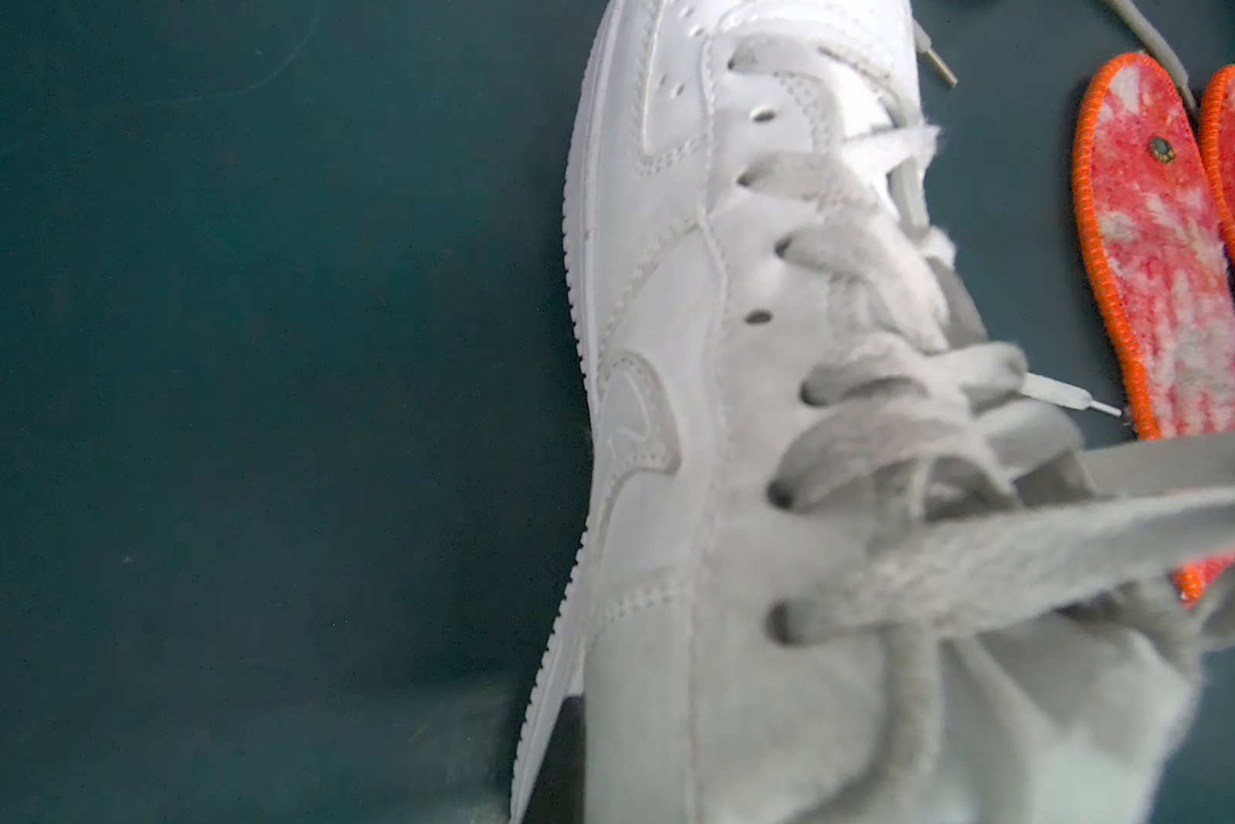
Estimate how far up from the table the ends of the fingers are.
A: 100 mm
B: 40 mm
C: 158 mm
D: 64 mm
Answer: D
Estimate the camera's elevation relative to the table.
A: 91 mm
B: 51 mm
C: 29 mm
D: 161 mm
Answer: D
